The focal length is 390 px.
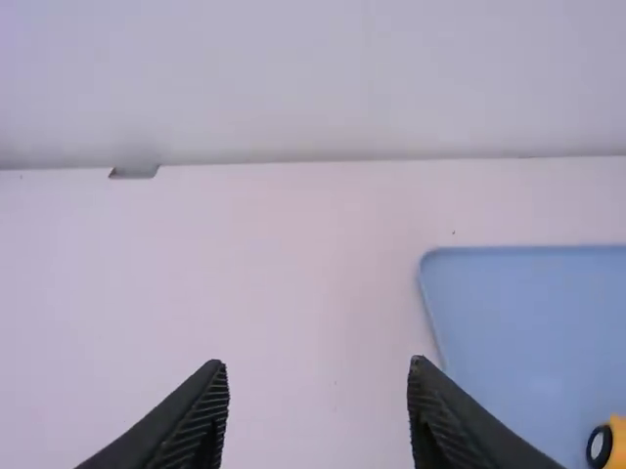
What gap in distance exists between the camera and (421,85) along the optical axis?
1.656 ft

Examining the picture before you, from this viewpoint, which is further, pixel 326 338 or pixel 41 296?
pixel 41 296

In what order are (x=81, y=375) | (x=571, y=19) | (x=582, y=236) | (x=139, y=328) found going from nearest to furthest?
(x=81, y=375) < (x=139, y=328) < (x=582, y=236) < (x=571, y=19)

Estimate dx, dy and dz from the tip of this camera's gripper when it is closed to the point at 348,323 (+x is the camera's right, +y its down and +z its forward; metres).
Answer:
(0.030, 0.040, 0.244)

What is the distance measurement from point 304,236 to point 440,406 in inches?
14.12

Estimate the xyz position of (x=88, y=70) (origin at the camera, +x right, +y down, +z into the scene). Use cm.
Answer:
(-29.0, -21.6, 48.7)

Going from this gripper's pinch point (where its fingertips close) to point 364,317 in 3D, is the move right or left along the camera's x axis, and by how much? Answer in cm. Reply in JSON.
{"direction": "right", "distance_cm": 4.4}

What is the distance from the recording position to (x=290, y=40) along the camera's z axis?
467 millimetres

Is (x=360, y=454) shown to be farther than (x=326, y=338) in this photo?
No

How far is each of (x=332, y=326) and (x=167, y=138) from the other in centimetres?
38.3

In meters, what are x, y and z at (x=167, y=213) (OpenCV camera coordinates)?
(-0.176, -0.031, 0.459)

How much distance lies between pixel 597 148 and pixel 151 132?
0.657m

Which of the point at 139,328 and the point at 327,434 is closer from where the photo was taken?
the point at 327,434

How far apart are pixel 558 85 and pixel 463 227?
0.843 feet

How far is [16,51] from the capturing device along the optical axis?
0.471 meters

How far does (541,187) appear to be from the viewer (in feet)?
1.618

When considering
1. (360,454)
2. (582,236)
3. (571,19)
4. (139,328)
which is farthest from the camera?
(571,19)

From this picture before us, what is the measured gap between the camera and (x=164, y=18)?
1.471 feet

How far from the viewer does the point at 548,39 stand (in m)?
0.468

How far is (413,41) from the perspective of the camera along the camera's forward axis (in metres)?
0.469

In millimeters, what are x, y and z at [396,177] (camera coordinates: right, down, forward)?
(110, -83, 513)

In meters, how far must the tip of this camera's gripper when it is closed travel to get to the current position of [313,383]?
0.217

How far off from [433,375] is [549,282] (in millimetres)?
348

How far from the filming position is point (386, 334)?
0.329 m

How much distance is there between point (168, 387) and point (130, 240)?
0.193 m

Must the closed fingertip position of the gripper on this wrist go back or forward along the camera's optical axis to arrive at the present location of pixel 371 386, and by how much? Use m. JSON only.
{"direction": "forward", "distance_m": 0.200}

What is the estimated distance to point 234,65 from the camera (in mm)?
486
